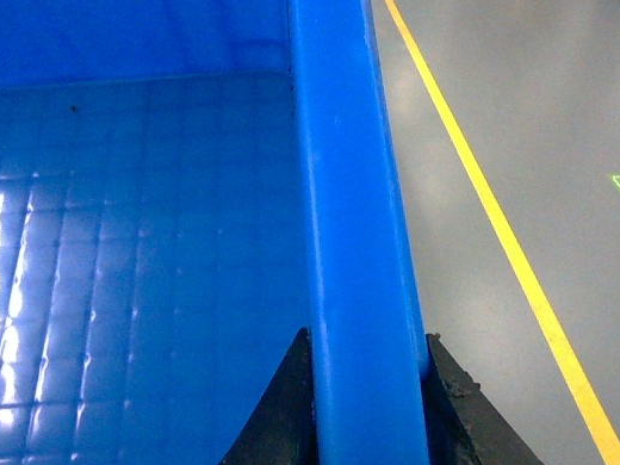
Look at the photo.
(1) At what distance from the camera does point (28, 301) appear, in centimeters? Answer in a sentence.
Solution: Along the camera's viewing axis, point (28, 301) is 24.1 cm out.
(2) What's the spatial distance between point (56, 407) and point (81, 446), in centimeters? Answer in a sentence.
Solution: The direct distance between point (56, 407) and point (81, 446) works out to 2.2 cm.
(3) I want to know how far point (43, 99) is from the camera. Use centimeters. Answer in a sentence.
Solution: The distance between the lens and point (43, 99) is 27.7 cm.
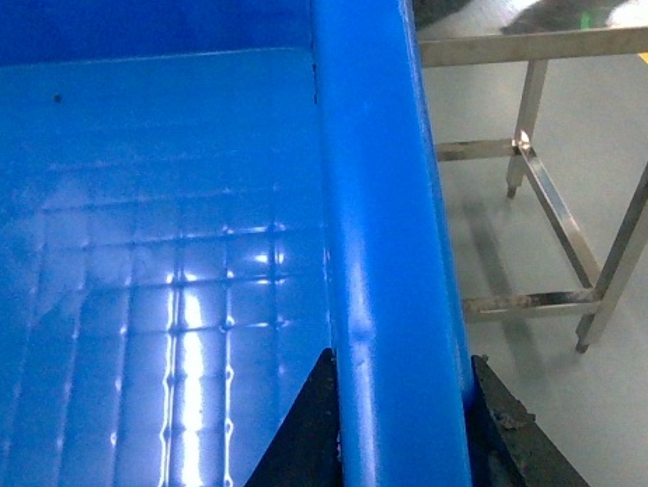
(4) At what distance from the camera does point (309, 316) appear, in centimeters? Answer in a sentence.
Solution: Along the camera's viewing axis, point (309, 316) is 24.0 cm out.
(5) What's the spatial distance between point (385, 462) and point (201, 359), in centimeters? Answer in a sentence.
Solution: The direct distance between point (385, 462) and point (201, 359) works out to 17.8 cm.
(6) I want to know how far point (45, 448) is from the camera. Use centimeters. Answer in a sentence.
Solution: The distance between the lens and point (45, 448) is 22.4 cm.
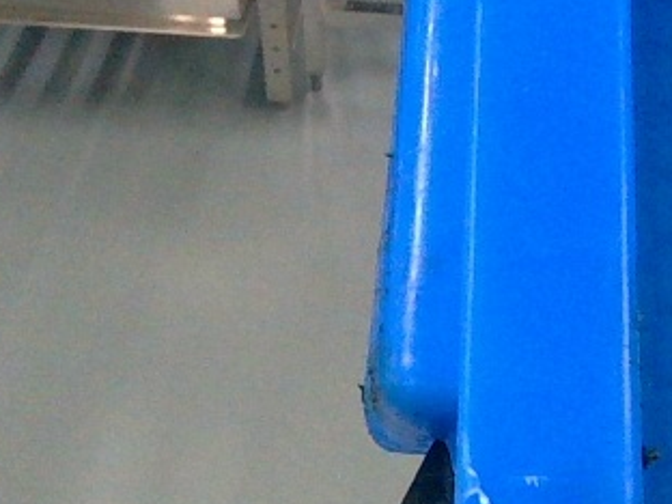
(7) At what distance from the camera does point (576, 16) appear, in centimeters? Answer in a sentence.
Solution: Along the camera's viewing axis, point (576, 16) is 8.0 cm out.
(8) What's the spatial distance between point (412, 253) and point (281, 33), in centimeters? Answer in a sentence.
Solution: The direct distance between point (412, 253) and point (281, 33) works out to 155.6 cm.
(9) I want to know how far point (511, 446) is from the camera. Use centimeters. Answer in a sentence.
Solution: The distance between the lens and point (511, 446) is 7.0 cm.
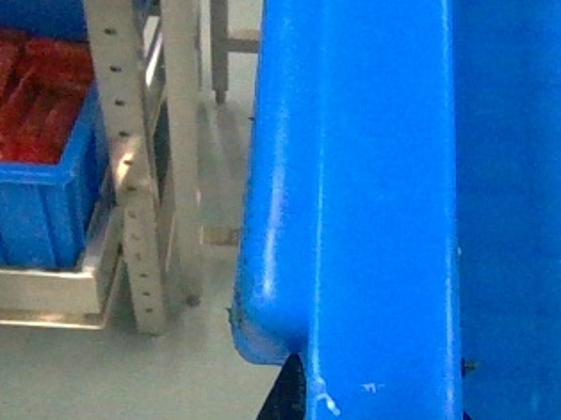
(10) At what distance from the camera does point (61, 251) appear, in centimeters? Answer in a sentence.
Solution: Along the camera's viewing axis, point (61, 251) is 89.8 cm out.
(11) What's the spatial distance between point (61, 251) and point (515, 134), in centimeters? Answer in a sentence.
Solution: The direct distance between point (61, 251) and point (515, 134) works out to 74.0 cm.
(12) I want to know how far point (75, 96) is from the camera. Use centimeters. Answer in a sentence.
Solution: The distance between the lens and point (75, 96) is 108.9 cm.
